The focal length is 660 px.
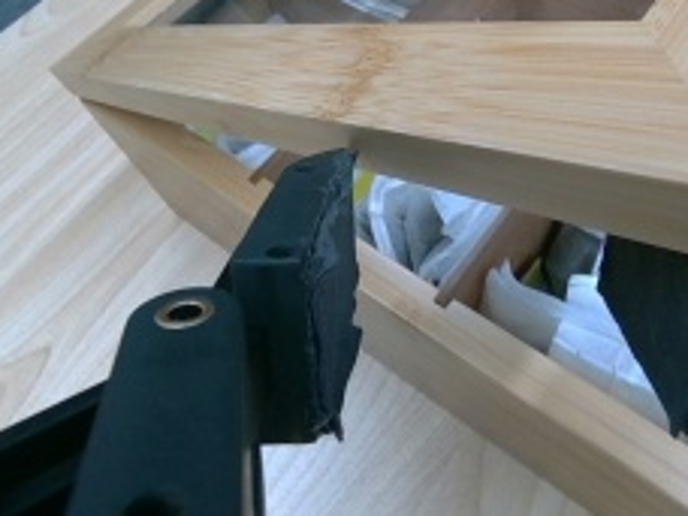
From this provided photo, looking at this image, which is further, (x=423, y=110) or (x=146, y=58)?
(x=146, y=58)

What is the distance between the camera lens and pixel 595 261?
0.626 feet

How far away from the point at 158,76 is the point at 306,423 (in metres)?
0.140

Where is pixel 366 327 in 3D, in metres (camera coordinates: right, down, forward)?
(0.008, 0.021, 0.207)

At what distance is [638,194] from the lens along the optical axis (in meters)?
0.072

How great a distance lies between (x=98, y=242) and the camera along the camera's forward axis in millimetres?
299

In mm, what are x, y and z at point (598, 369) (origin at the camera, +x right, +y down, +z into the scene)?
(60, 26, 149)

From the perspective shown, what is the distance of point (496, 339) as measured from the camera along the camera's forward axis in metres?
0.157

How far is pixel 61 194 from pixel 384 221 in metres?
0.186

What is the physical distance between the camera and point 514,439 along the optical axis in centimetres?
19.1

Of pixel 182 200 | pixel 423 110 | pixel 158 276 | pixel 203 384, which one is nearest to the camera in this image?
pixel 203 384

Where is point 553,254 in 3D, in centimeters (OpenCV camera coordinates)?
(6.7, -0.1, 20.1)

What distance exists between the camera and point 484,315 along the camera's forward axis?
171mm

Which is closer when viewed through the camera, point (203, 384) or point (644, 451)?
point (203, 384)

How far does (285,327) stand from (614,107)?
0.163 ft

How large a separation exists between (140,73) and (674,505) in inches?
7.27

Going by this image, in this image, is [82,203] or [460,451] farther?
[82,203]

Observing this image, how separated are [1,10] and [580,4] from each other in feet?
5.324

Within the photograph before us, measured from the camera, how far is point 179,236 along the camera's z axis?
29.0cm

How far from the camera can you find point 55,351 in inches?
10.90

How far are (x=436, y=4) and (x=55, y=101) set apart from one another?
217 millimetres

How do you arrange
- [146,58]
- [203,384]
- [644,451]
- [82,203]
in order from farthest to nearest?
[82,203] → [146,58] → [644,451] → [203,384]

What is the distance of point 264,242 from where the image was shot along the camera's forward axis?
84 millimetres
